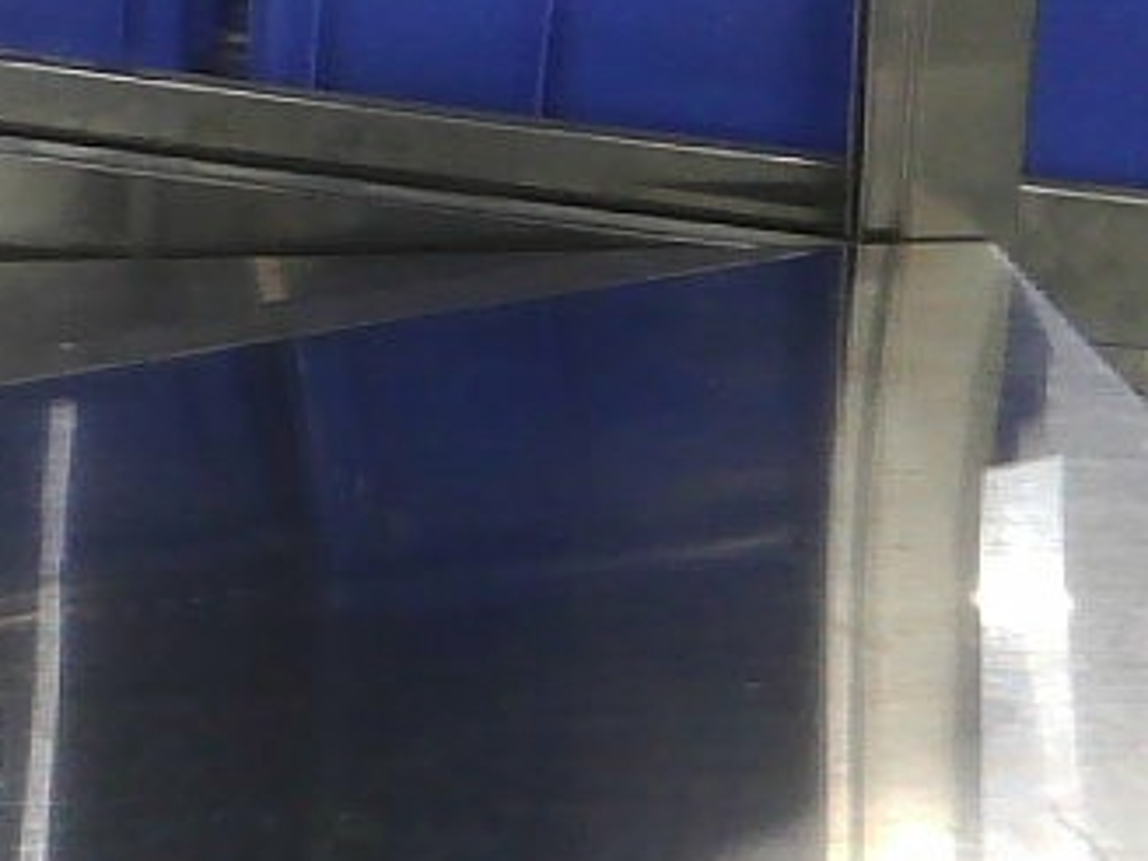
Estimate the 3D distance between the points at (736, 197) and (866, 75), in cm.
8.1
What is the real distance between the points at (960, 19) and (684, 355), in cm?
20.9
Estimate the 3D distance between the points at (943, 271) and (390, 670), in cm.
40.4
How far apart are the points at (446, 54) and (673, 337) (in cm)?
16.6
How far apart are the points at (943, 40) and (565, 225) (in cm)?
17.7
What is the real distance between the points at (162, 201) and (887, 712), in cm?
45.1
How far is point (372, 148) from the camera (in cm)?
73.9
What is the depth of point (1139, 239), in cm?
76.6
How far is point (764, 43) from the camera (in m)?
0.76
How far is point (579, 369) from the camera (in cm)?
82.6
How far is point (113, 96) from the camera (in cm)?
73.3
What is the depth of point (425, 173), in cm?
74.7
